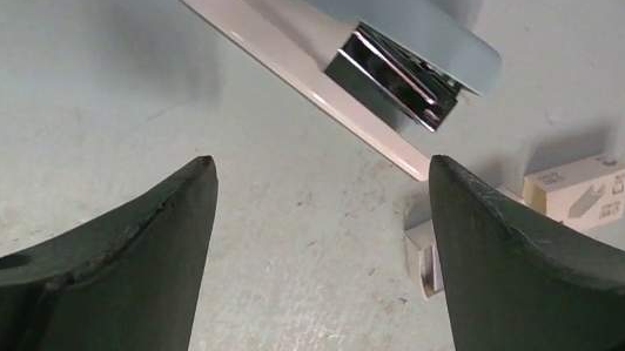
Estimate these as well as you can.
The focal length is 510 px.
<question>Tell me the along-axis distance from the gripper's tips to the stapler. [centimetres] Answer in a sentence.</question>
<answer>The approach depth from the fingertips to the stapler is about 2.8 centimeters.</answer>
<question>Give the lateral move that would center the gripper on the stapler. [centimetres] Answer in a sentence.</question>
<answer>To be in line with the stapler, the fingertips should slide 0.5 centimeters to the right.</answer>
